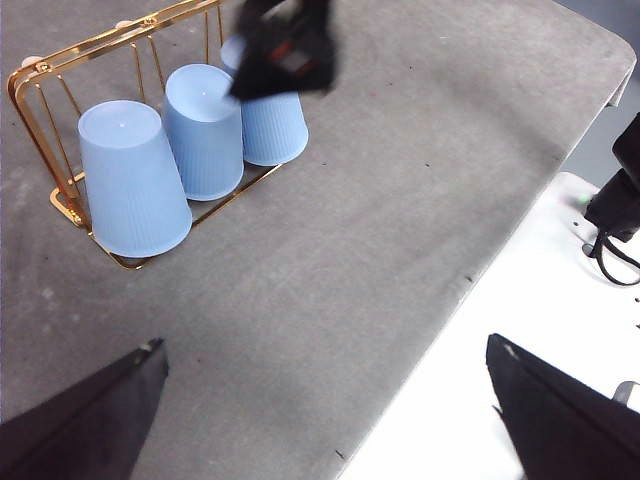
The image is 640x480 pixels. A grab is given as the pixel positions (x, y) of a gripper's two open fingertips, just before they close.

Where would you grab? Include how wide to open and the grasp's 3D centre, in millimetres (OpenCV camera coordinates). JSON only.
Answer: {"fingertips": [[69, 168], [184, 150]], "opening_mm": 83, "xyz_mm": [-152, -62, 350]}

